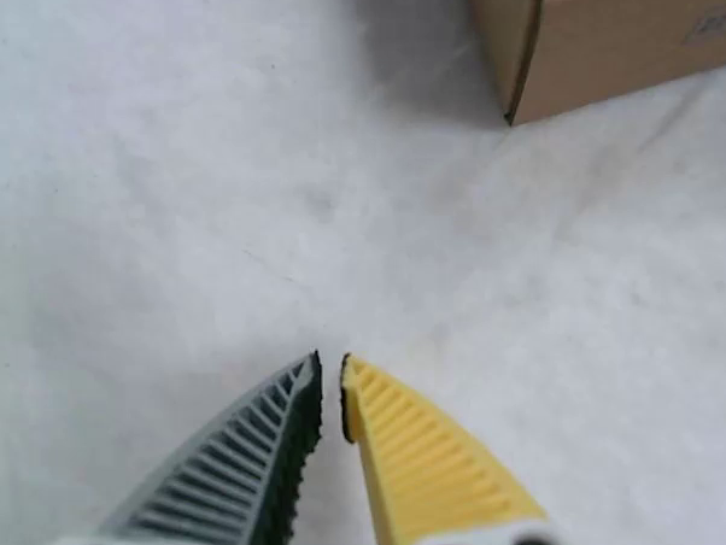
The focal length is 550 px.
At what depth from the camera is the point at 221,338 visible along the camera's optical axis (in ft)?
0.50

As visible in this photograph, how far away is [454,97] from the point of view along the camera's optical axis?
15.2 cm

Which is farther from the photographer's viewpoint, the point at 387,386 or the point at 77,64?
the point at 77,64

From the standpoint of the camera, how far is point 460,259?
0.15 meters

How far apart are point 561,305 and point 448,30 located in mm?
82

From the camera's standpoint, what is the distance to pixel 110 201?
0.16m

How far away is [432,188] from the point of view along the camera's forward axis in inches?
5.91

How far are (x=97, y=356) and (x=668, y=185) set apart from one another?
162 millimetres

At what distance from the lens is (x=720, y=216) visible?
5.57 inches

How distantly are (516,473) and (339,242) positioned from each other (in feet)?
0.25

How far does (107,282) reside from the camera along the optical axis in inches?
6.16

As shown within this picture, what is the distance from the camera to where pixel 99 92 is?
16.2cm

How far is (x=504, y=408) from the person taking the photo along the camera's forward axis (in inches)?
5.59

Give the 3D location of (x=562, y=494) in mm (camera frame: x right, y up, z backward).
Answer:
(50, -56, -138)

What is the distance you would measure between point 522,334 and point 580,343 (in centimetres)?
1.4

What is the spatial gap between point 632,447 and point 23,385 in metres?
0.17

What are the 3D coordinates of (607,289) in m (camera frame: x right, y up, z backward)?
(0.063, -0.004, -0.142)

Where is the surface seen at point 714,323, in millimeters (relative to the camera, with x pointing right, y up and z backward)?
(88, -13, -139)

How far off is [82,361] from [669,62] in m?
0.17
